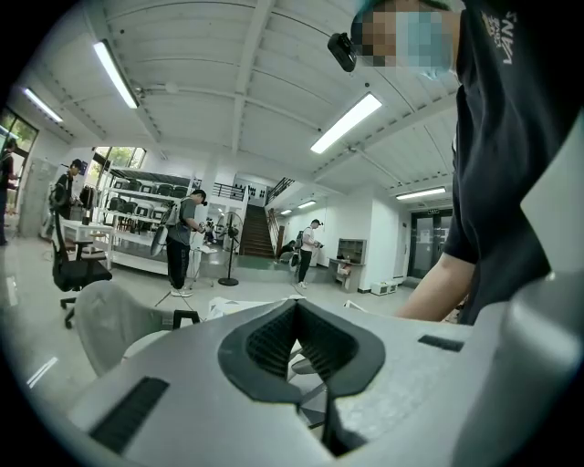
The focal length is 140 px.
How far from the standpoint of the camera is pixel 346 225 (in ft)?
12.720

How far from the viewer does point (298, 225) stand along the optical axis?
16.497 feet

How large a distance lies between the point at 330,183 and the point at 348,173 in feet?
2.186

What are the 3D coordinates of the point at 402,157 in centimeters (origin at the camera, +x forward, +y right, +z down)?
(209.4, 213.6, -149.1)

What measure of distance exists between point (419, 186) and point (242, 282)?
4.788 m

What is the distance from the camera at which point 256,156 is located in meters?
2.945

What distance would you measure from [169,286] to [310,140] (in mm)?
3515

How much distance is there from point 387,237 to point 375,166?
6.576 feet

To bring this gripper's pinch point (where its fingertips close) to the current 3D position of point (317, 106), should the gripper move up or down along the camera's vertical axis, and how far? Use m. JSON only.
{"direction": "up", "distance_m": 1.845}

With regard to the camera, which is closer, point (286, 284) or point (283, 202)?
point (286, 284)

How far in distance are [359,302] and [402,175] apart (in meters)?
3.085

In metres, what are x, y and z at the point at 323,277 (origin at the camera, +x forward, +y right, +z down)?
(3.660, 0.812, 1.236)

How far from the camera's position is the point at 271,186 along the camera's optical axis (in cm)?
483.8

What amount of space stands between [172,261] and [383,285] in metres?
4.256

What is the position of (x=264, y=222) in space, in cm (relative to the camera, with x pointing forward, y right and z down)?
(454.9, -99.9, -36.8)

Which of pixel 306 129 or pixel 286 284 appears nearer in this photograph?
pixel 306 129

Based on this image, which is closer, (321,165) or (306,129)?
(306,129)

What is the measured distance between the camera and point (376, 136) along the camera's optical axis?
1.774 m

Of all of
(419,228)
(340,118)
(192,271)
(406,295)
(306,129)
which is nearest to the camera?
(340,118)

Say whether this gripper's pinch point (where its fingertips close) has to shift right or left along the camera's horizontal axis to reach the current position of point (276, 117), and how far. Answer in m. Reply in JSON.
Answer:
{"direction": "left", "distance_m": 0.296}

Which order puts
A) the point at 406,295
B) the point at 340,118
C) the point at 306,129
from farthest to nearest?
the point at 406,295
the point at 306,129
the point at 340,118

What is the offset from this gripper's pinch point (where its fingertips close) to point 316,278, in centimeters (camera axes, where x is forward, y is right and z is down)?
(345.5, 58.5, 117.0)

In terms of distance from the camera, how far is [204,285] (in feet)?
7.007

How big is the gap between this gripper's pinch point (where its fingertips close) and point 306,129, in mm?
2643

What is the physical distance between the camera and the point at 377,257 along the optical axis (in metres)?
3.255

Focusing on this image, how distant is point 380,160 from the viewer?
239.7 centimetres

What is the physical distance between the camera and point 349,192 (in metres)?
3.953
